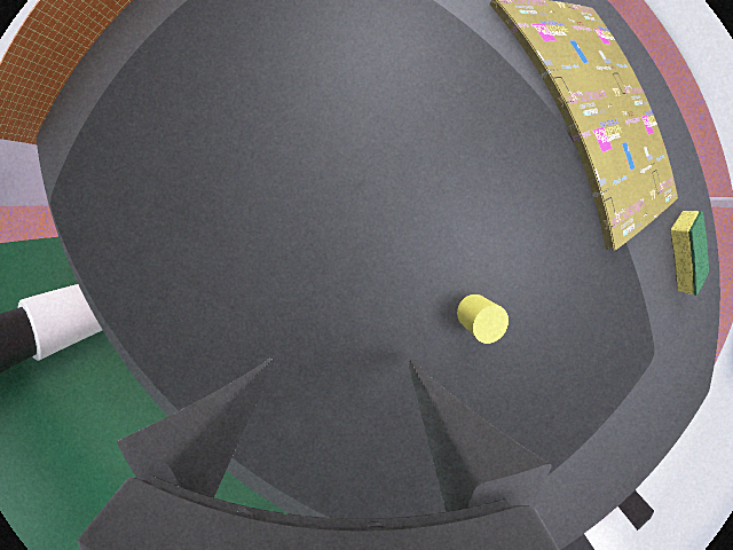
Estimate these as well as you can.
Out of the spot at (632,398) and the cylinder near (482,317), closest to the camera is the cylinder near (482,317).
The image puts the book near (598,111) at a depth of 137 mm.
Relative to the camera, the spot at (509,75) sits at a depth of 144 mm.
